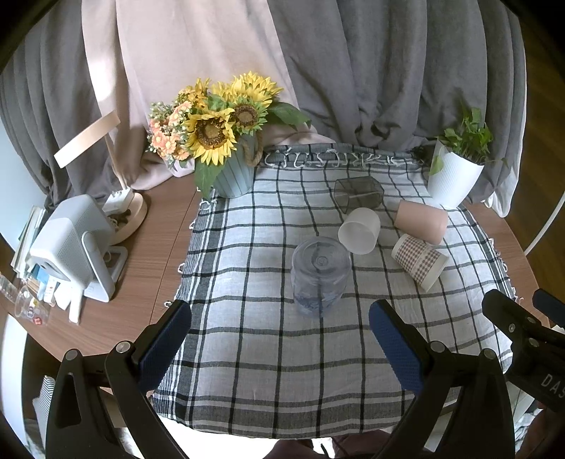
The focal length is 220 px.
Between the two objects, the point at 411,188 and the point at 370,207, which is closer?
the point at 370,207

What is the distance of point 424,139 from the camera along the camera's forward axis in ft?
1.69

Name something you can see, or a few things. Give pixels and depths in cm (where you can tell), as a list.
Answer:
- white cup (359, 230): 33.8 cm
- dark smoky cup (358, 194): 40.1 cm
- checked cloth (268, 353): 27.5 cm
- pink cup (422, 221): 34.6 cm
- sunflower pot (233, 177): 44.2 cm
- clear plastic cup (320, 274)

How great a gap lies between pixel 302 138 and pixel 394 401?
0.62 m

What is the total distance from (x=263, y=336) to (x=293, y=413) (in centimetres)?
12.2

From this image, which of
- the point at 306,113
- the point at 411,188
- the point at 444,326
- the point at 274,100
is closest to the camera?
the point at 444,326

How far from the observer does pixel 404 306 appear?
298mm

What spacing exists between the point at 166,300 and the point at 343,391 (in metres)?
0.32

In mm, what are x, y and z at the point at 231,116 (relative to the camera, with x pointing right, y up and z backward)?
(-75, 192, -293)

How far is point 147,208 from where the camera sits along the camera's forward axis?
514mm

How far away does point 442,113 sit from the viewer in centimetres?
39.3

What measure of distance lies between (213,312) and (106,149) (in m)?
0.68

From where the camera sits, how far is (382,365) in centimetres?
24.5

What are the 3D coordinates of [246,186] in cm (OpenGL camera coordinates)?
(-7.7, 12.3, -49.1)

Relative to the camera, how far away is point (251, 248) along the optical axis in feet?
1.29

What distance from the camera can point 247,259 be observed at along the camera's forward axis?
377 millimetres

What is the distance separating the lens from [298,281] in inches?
9.52

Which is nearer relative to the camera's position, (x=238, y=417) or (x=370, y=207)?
(x=238, y=417)
